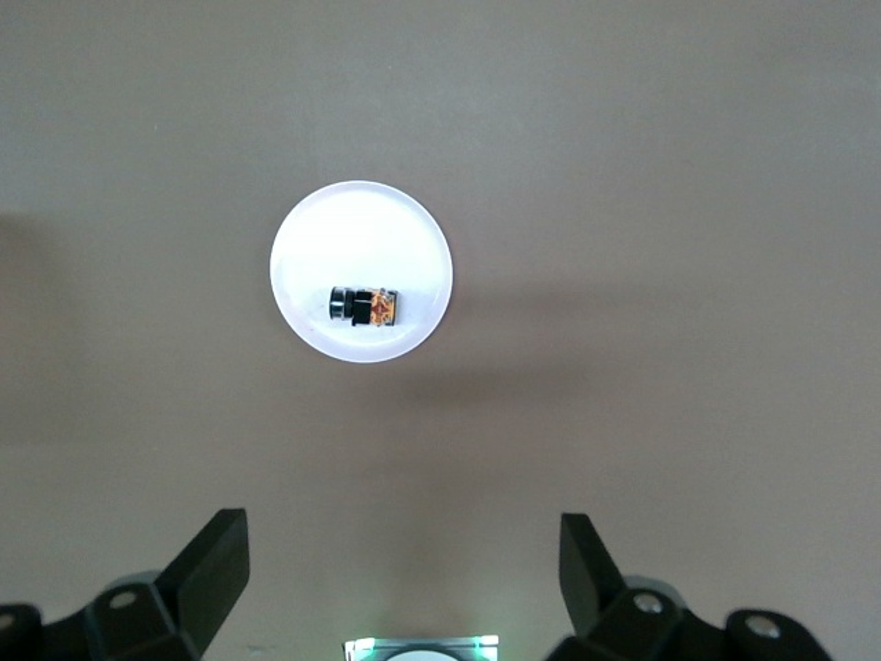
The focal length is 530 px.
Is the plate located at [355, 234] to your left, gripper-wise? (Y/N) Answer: Y.
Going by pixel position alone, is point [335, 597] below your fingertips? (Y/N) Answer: Y.
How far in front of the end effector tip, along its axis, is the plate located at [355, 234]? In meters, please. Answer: 0.400 meters.
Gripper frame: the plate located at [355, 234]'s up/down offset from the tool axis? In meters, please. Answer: Up 0.115 meters.
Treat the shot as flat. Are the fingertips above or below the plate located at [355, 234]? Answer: Below.
